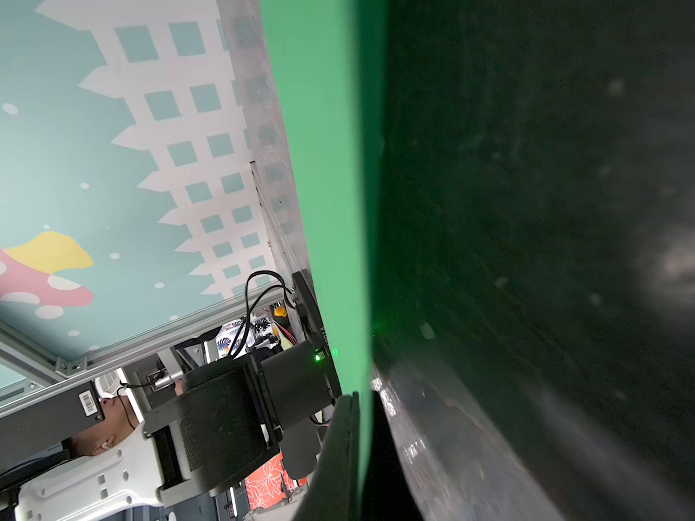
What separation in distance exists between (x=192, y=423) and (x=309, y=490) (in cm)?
19.9

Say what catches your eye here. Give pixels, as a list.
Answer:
- green paper [327, 180]

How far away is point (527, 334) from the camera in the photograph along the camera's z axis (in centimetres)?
6.0

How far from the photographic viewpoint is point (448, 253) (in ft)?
0.248

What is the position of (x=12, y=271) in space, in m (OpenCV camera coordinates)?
(-0.454, 0.013, 0.407)

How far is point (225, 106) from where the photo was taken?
1.282 ft

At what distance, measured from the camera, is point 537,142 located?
0.046 metres

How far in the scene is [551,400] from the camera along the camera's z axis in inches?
2.39

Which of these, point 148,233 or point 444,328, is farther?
point 148,233

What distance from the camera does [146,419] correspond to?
9.24 inches

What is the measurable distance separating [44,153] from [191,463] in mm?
367

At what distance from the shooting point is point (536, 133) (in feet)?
0.148

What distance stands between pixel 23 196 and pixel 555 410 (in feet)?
1.753

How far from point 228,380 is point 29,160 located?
34.7 centimetres

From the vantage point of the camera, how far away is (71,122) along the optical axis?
1.090 feet

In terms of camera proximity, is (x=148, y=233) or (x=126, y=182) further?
(x=148, y=233)

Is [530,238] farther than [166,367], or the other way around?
[166,367]

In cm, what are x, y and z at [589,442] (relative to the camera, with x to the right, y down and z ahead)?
(4.6, 3.2, 5.5)
